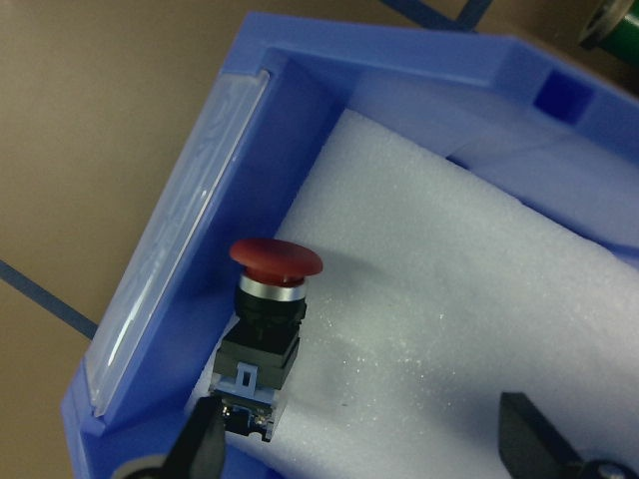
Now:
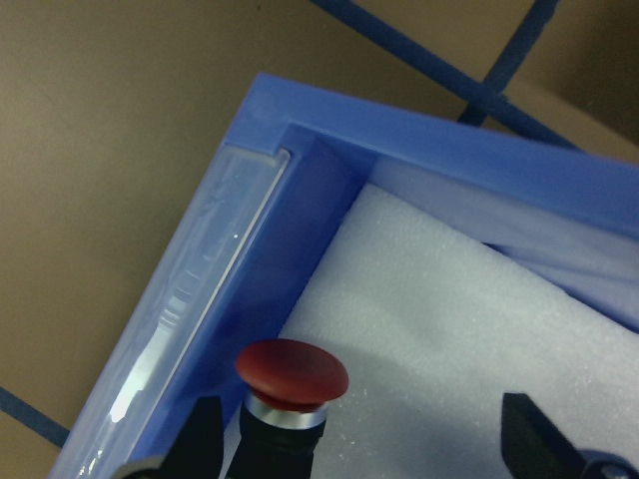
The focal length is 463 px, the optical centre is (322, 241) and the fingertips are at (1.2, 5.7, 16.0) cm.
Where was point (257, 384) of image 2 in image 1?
[246, 263]
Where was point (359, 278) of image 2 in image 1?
[339, 191]
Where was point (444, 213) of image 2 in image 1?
[412, 132]
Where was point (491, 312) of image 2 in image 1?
[454, 219]
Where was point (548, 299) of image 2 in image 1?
[504, 208]
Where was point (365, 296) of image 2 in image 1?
[344, 206]
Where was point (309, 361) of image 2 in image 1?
[290, 250]
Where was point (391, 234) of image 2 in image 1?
[366, 152]
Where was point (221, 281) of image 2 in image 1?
[216, 182]
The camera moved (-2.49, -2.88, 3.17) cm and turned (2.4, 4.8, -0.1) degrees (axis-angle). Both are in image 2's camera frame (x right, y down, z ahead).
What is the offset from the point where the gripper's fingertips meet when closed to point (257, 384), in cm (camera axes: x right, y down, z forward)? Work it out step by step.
Same point in image 1: (246, 263)
Lens distortion: small
Corrected for the turn = (246, 263) rotated by (-2.4, -4.8, 0.1) degrees = (205, 283)
Shift in y = 283 − 384 = -101 px
Pixels from centre = 283 − 241 = 42 px
Depth = (focal length × move down − pixels from centre × move ahead) ÷ shift = (463 × (-2.88) − 42 × 3.17) ÷ (-101) = (-1333.44 − 133.14) ÷ (-101) = -1466.58 ÷ (-101) = 14.5 cm
Right of the camera = (x − centre x) × depth ÷ focal length = (257 − 322) × 14.5 ÷ 463 = -2.0 cm
Down from the camera = (y − centre y) × depth ÷ focal length = (384 − 241) × 14.5 ÷ 463 = 4.5 cm
From the fingertips = (right, down, depth) − fingertips = (-2.0, 4.5, 14.5) − (1.2, 5.7, 16.0) = (-3.2, -1.2, -1.5) cm
Between the fingers? maybe
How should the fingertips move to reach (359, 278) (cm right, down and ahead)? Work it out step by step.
Same point in image 1: (339, 191)
Lens distortion: small
Corrected for the turn = (339, 191) rotated by (-2.4, -4.8, 0.1) degrees = (300, 211)
Shift in y = 211 − 278 = -67 px
Pixels from centre = 211 − 241 = -30 px
Depth = (focal length × move down − pixels from centre × move ahead) ÷ shift = (463 × (-2.88) − (-30) × 3.17) ÷ (-67) = (-1333.44 − (-95.1)) ÷ (-67) = -1238.34 ÷ (-67) = 18.5 cm
Right of the camera = (x − centre x) × depth ÷ focal length = (359 − 322) × 18.5 ÷ 463 = 1.5 cm
Down from the camera = (y − centre y) × depth ÷ focal length = (278 − 241) × 18.5 ÷ 463 = 1.5 cm
From the fingertips = (right, down, depth) − fingertips = (1.5, 1.5, 18.5) − (1.2, 5.7, 16.0) = (0.3, -4.2, 2.5) cm
Between the fingers? no
